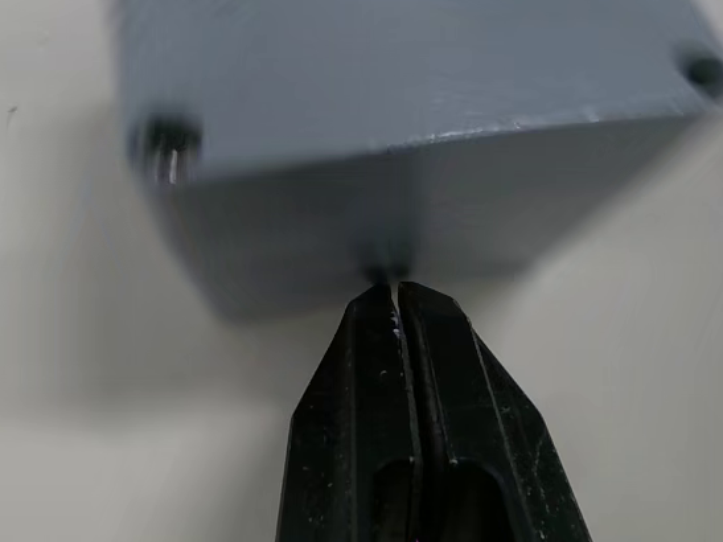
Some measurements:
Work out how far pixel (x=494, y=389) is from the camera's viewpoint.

6.6 cm.

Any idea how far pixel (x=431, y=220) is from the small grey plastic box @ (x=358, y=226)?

1.1 cm.

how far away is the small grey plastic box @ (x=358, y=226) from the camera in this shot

7.2 cm.

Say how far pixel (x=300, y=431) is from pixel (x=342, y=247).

2.8 cm.

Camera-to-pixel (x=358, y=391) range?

6.5 cm.

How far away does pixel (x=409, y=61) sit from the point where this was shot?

6.3 cm.

